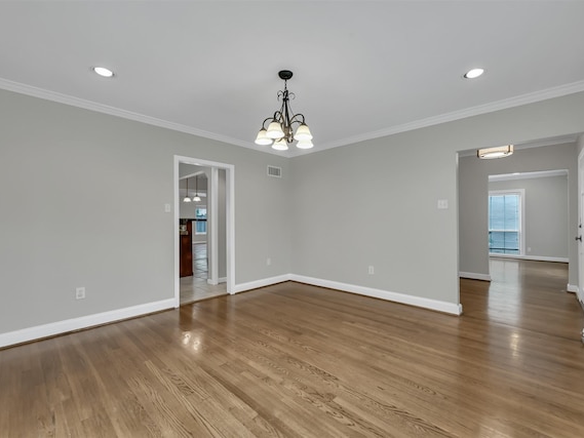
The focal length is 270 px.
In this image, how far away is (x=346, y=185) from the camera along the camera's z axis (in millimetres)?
4814

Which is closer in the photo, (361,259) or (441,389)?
(441,389)

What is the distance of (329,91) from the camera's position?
2980 millimetres

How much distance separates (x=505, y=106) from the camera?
10.6 ft

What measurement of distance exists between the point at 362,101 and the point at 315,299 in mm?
3018

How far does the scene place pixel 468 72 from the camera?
2594mm

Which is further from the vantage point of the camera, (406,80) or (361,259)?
(361,259)

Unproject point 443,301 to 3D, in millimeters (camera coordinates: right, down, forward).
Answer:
(2109, 1140, 3745)

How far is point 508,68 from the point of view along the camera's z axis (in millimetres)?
2521

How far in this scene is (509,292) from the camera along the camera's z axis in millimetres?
4729

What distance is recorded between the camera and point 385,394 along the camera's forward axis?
6.59ft

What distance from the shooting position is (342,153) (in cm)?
487

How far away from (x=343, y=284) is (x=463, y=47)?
3723 millimetres

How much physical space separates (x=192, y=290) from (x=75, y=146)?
2903 millimetres

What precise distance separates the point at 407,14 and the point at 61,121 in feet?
12.0

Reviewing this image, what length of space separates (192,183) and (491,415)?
11502 mm

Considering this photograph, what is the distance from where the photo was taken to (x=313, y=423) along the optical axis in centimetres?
173

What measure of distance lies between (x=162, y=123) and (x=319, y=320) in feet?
11.4

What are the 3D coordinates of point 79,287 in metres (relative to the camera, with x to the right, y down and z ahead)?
(-2.50, 0.81, 3.19)

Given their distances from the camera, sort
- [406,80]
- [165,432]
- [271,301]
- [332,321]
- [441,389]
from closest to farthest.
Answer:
[165,432] → [441,389] → [406,80] → [332,321] → [271,301]

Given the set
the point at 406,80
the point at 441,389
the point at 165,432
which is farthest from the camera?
the point at 406,80

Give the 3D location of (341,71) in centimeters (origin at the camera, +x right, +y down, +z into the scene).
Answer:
(47, -140, 256)
